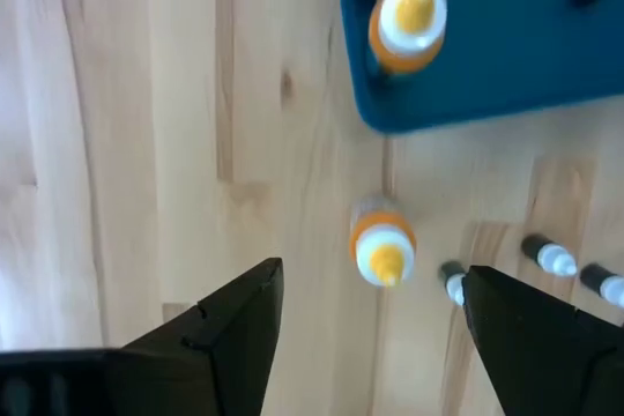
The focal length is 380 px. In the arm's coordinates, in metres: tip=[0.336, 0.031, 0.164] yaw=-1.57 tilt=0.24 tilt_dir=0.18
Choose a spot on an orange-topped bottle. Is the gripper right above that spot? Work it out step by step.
Orange-topped bottle: pixel (381, 242)
Where the gripper would land: (371, 237)
Error right in the picture ≈ 0.004 m
Error up in the picture ≈ -0.002 m
Picture right, in the arm's axes = (cos(yaw), sin(yaw)) = (cos(-1.57), sin(-1.57)) = (0.001, -1.000)
Picture up, in the arm's axes = (-sin(yaw), cos(yaw)) = (1.000, 0.001)
Move = error right × picture right + error up × picture up = 0.004 × (0.001, -1.000) + (-0.002) × (1.000, 0.001) = (-0.002, -0.004) m
Target = tip + move = (0.336, 0.031) + (-0.002, -0.004) = (0.334, 0.027) m
Distance to move = √((-0.002)² + (-0.004)²) = 0.004 m
Lined up (within 0.02 m)? 0.004 < 0.02, so yes
